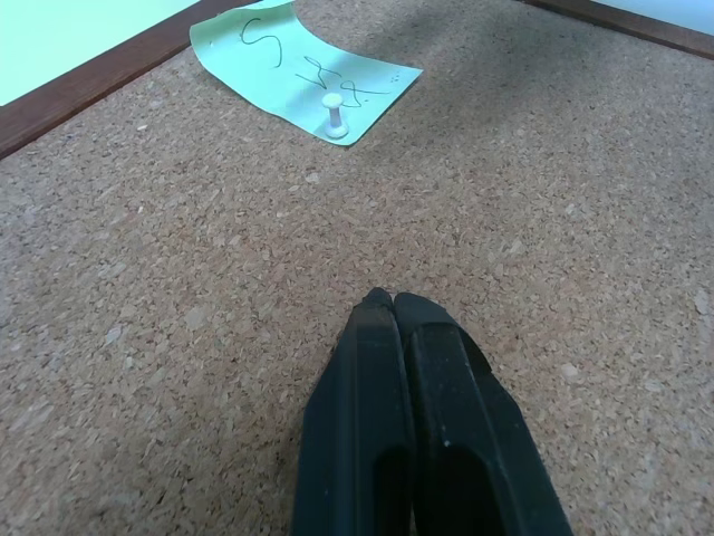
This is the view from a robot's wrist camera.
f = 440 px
Query: In this image, which is closer: the white pushpin or pixel (x=311, y=260)?
Result: pixel (x=311, y=260)
Query: Depth to pixel (x=80, y=105), please. Give it in cm.
Result: 14.1
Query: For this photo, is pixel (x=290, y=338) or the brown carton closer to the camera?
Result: Not in frame.
